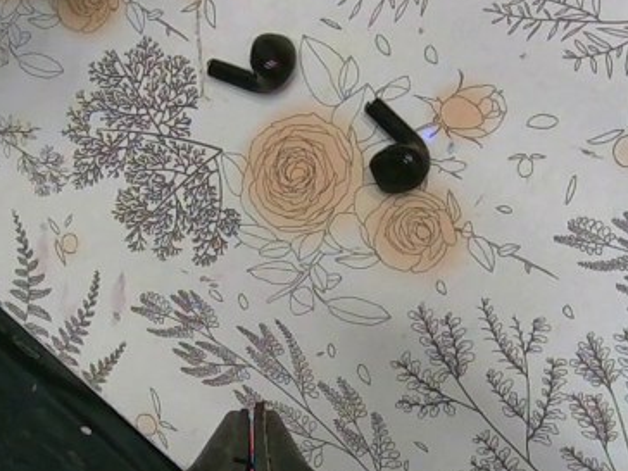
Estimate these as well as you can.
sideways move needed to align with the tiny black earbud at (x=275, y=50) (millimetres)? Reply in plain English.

The left/right gap between the gripper fingers and the tiny black earbud at (x=275, y=50) measures 6 mm right.

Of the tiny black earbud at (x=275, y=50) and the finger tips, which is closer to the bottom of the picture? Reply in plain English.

The finger tips are closer to the bottom edge than the tiny black earbud at (x=275, y=50).

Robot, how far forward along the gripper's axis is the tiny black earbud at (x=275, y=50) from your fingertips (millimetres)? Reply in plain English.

The axial distance from the jaws to the tiny black earbud at (x=275, y=50) is 128 mm.

